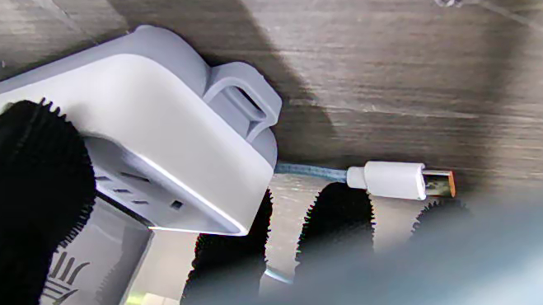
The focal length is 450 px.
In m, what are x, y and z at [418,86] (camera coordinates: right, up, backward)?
(0.029, 0.013, -0.089)

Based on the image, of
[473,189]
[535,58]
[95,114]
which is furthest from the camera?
[473,189]

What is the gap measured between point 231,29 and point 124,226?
7.3 centimetres

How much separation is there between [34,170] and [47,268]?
16mm

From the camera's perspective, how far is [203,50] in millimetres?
104

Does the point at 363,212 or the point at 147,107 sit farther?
the point at 363,212

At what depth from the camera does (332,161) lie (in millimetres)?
128

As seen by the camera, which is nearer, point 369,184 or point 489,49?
point 489,49

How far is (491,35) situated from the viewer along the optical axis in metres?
0.07

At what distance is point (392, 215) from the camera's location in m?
0.15

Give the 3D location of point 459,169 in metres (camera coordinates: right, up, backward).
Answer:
(0.046, -0.004, -0.110)

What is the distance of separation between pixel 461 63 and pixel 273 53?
1.44 inches

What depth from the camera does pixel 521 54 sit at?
2.93 inches

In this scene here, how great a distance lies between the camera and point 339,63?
0.09m

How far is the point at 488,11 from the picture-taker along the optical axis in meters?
0.07

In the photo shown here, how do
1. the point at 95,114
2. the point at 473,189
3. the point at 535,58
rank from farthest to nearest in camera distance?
1. the point at 473,189
2. the point at 95,114
3. the point at 535,58

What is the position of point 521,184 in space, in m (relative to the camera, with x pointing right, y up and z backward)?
(0.060, -0.008, -0.106)

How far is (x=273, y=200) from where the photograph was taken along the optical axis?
172mm

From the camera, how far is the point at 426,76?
8.6 cm

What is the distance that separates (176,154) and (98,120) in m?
0.02

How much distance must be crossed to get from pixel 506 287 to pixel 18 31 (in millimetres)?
147

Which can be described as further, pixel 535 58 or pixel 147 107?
pixel 147 107
